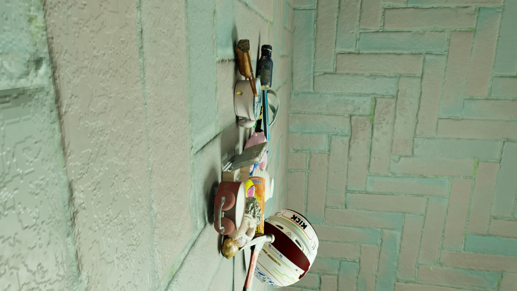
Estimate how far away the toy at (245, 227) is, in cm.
94.9
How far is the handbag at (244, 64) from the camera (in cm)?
93.5
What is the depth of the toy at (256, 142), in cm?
120.7
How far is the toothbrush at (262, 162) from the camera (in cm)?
128.8
